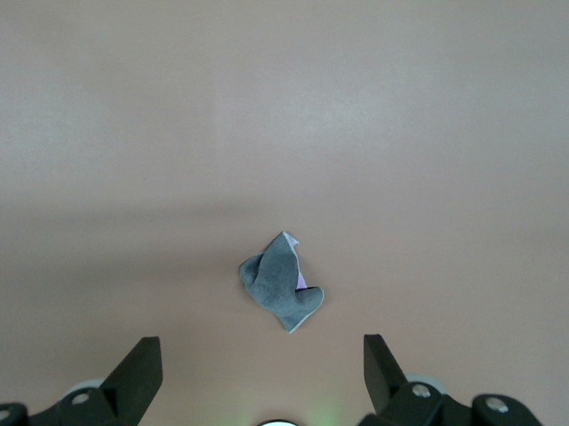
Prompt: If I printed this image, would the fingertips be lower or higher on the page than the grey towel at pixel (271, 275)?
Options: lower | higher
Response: lower

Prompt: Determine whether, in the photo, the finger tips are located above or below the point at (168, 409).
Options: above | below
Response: above

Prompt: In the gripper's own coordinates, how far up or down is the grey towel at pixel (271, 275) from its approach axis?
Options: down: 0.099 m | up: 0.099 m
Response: down: 0.099 m

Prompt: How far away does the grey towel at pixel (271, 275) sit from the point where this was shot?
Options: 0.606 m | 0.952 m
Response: 0.606 m

